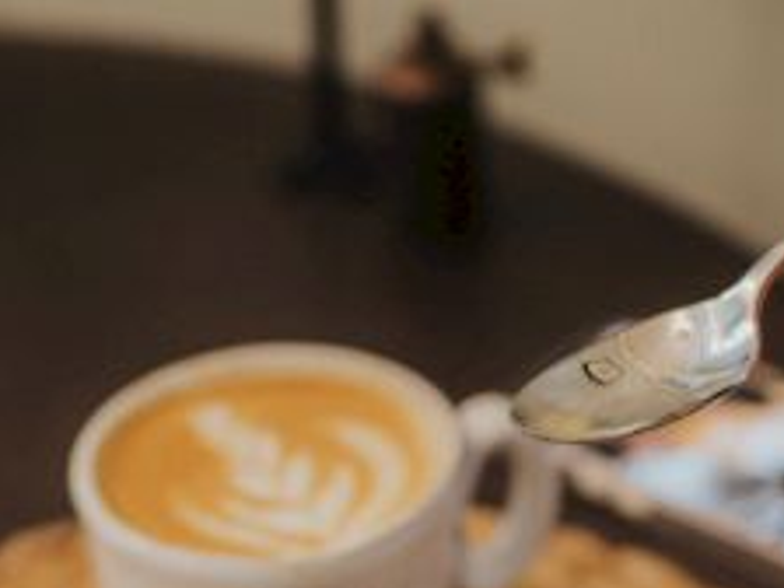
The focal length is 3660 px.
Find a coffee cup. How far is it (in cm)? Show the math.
Location: (299, 488)
Endpoints: (71, 491), (558, 484)
Span in pixels = √((558 - 71)² + (491 - 484)²) = 487 px
True span ≈ 12.8 cm
Depth = focal length · true span / span in pixels = 3660 · 12.8 / 487 = 96.2 cm
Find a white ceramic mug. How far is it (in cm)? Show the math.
Location: (348, 568)
Endpoints: (85, 530), (558, 491)
Span in pixels = √((558 - 85)² + (530 - 491)²) = 475 px
True span ≈ 12.1 cm
Depth = focal length · true span / span in pixels = 3660 · 12.1 / 475 = 93.2 cm
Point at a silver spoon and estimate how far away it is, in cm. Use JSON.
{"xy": [736, 313], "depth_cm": 92.4}
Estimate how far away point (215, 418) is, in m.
0.986
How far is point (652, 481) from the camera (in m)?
1.053
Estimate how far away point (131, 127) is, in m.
1.249
